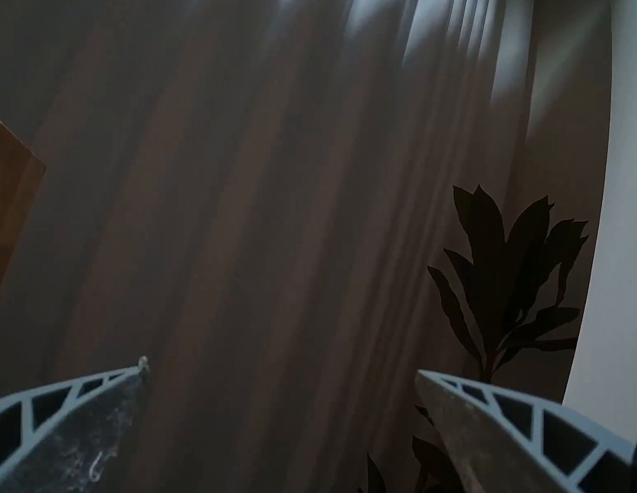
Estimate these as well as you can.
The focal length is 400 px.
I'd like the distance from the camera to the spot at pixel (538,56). 1.595 meters.
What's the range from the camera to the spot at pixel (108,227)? 0.881 meters.
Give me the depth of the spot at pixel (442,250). 1.231 meters.
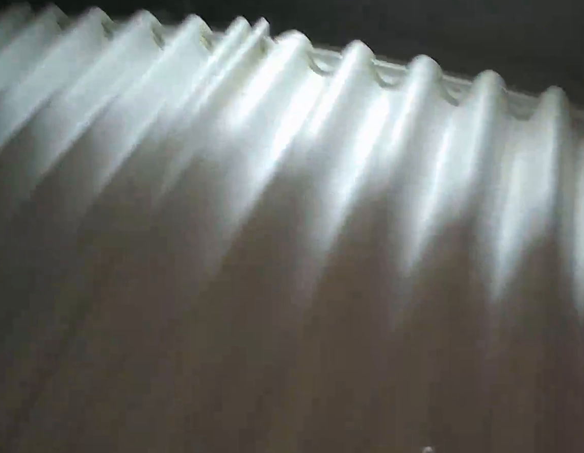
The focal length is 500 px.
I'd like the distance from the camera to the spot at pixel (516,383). 0.957 meters.
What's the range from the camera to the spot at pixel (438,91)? 1.681 meters.
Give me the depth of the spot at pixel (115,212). 1.379 meters.
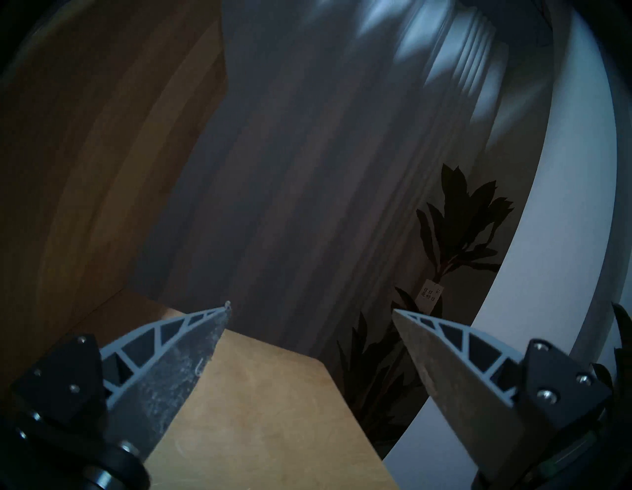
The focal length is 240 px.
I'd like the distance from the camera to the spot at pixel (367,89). 1.010 meters.
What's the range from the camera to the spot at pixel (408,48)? 1.070 meters.
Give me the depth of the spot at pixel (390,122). 1.064 meters.
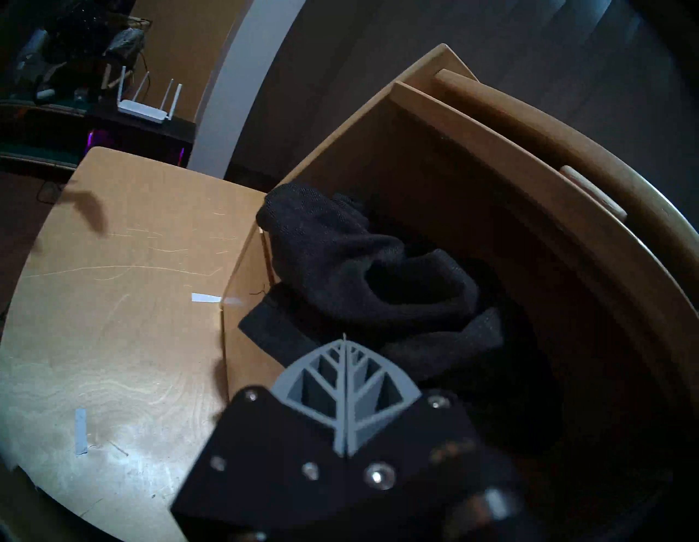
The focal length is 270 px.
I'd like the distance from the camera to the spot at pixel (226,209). 0.523 meters.
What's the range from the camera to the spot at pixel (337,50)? 1.878 meters.
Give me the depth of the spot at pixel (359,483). 0.050 meters.
